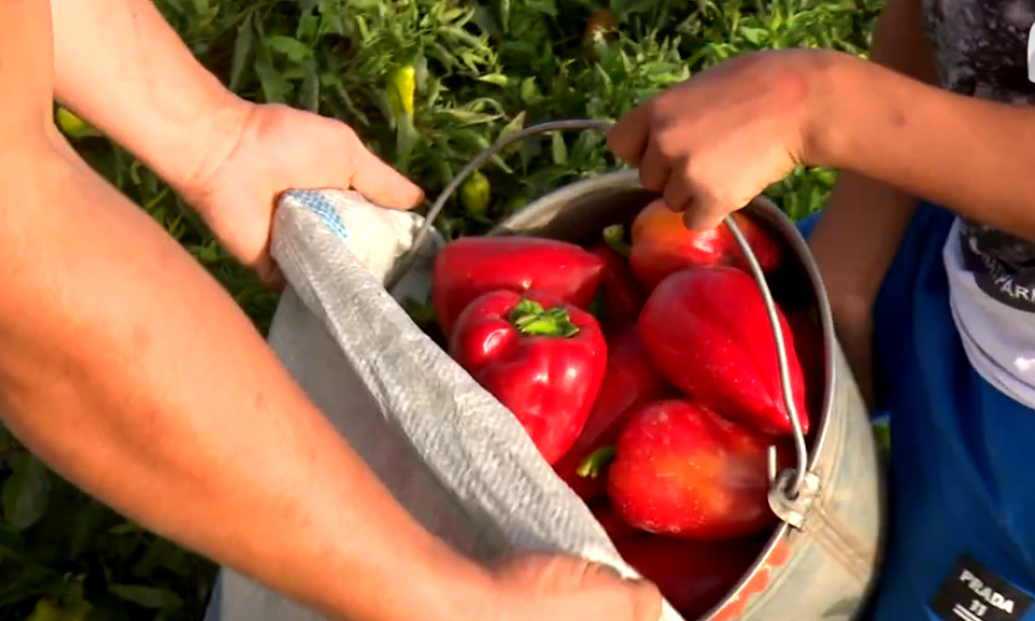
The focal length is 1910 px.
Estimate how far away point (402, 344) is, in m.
1.04
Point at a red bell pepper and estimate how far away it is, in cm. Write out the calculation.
Pixel: (690, 474)
Opposite edges: (614, 453), (767, 495)
Size in the image = √((767 − 614)² + (495 − 453)²) = 159 px
Real size ≈ 8.8 cm
Distance from the camera = focal length × real size ÷ size in the image = 1910 × 8.8 ÷ 159 = 105.7 cm
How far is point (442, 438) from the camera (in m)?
1.01
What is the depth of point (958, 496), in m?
1.13
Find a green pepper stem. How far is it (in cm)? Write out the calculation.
Pixel: (542, 320)
Opposite edges: (510, 313), (578, 328)
Size in the image = √((578 − 510)² + (328 − 313)²) = 70 px
Real size ≈ 4.1 cm
Distance from the camera = focal length × real size ÷ size in the image = 1910 × 4.1 ÷ 70 = 111.9 cm
